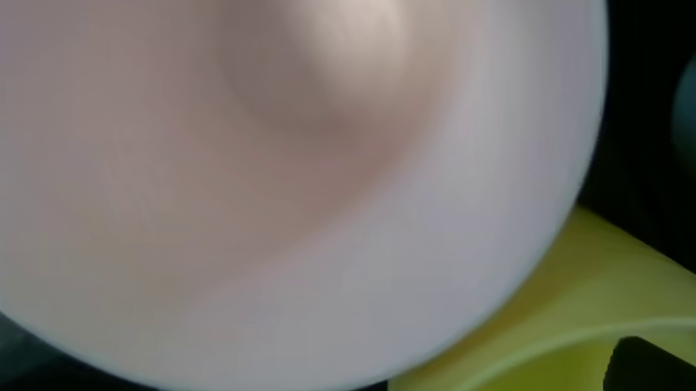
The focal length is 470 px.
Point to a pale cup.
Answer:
[253, 157]

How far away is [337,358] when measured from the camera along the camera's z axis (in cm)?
6.5

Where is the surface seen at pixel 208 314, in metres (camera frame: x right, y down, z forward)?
(-0.020, 0.017, 0.066)

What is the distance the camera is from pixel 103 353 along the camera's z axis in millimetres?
61

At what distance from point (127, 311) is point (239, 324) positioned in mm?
15

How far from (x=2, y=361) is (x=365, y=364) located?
0.549 ft

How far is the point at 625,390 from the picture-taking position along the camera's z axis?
8.7cm

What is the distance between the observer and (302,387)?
64mm

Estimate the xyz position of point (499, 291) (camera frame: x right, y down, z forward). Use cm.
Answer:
(2.1, 1.3, 6.4)

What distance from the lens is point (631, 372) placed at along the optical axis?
8.5 centimetres

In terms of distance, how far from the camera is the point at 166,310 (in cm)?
6.5

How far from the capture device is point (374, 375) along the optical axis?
2.53 inches

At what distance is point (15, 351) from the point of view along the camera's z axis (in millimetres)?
167
